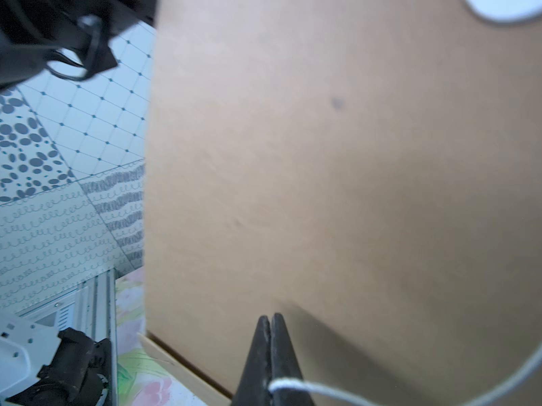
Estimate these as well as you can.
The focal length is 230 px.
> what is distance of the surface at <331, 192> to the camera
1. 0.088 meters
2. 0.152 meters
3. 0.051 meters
1
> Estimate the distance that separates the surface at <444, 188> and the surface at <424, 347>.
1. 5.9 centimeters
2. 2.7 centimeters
1
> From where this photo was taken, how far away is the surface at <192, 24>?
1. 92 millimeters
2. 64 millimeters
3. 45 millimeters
1
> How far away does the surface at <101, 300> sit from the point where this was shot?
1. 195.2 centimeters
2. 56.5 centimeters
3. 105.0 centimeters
2
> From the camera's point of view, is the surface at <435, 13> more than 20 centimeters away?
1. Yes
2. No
2
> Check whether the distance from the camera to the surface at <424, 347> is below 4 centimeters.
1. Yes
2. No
2
